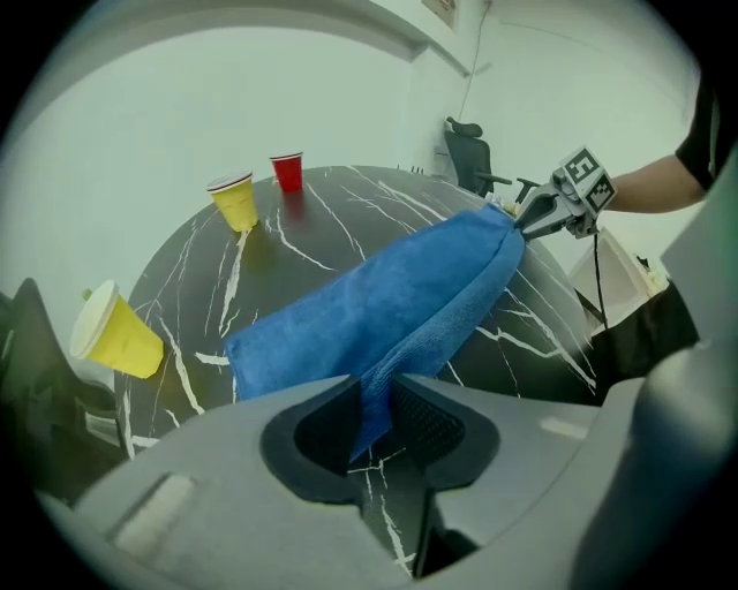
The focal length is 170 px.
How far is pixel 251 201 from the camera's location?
220 millimetres

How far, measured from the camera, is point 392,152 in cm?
102.9

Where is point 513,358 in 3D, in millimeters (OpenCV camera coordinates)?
(135, 65, 134)

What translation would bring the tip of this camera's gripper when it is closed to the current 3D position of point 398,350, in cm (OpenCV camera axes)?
(1.2, -0.8, 1.6)

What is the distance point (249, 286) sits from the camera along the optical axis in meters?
0.17

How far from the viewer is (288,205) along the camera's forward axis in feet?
0.96

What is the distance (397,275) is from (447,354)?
82mm

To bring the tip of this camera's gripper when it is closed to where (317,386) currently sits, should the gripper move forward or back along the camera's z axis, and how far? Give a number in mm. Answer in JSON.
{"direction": "back", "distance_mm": 22}

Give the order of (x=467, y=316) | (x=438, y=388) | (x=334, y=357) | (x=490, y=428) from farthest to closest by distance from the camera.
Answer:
(x=467, y=316) → (x=334, y=357) → (x=438, y=388) → (x=490, y=428)

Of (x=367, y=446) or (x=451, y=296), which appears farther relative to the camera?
(x=451, y=296)

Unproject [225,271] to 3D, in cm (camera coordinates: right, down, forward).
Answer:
(-18.3, -2.5, 17.9)

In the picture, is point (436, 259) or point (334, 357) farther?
point (436, 259)

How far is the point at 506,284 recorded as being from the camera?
19.3 centimetres

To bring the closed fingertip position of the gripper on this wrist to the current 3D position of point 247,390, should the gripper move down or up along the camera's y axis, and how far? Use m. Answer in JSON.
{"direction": "down", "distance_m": 0.027}

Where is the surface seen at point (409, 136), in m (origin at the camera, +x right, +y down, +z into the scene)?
(0.271, -1.120, 1.000)

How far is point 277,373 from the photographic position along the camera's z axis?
120mm

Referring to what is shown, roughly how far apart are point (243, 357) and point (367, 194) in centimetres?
35.1

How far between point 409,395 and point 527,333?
0.17 m

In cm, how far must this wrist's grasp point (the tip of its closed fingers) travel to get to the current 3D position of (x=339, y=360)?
3.6

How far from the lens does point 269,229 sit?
0.24m

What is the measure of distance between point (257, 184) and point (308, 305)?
0.46 m

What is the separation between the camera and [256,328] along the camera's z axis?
0.14 meters

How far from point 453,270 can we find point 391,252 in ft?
0.24

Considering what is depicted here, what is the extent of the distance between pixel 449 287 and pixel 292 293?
0.511 feet

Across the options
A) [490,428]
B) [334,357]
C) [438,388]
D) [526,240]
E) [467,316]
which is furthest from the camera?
[526,240]

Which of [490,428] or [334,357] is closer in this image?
[490,428]

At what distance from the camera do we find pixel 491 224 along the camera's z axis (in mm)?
270
